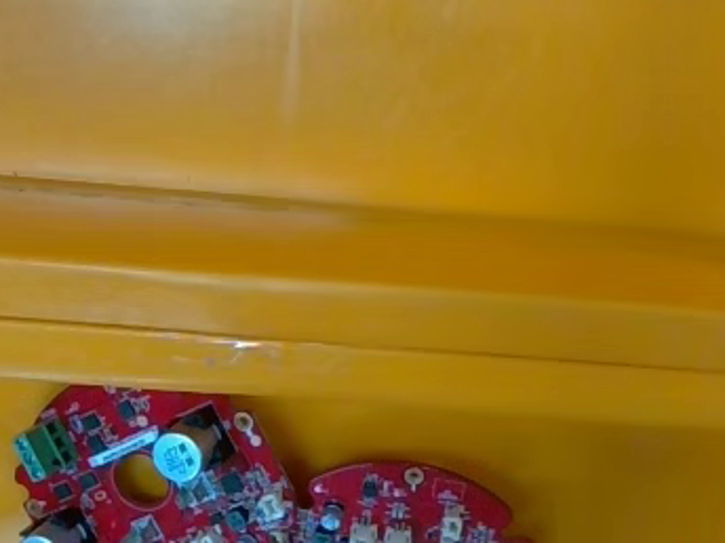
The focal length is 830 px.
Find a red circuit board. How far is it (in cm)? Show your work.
Location: (226, 537)
Edges: (28, 498), (293, 519)
Size in the image = √((293 - 28)² + (519 - 498)²) = 266 px
True size ≈ 8.8 cm
Depth = focal length · true size / size in the image = 830 · 8.8 / 266 = 27.5 cm
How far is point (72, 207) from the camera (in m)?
0.229
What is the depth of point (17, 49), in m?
0.233
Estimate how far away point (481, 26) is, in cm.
23.4
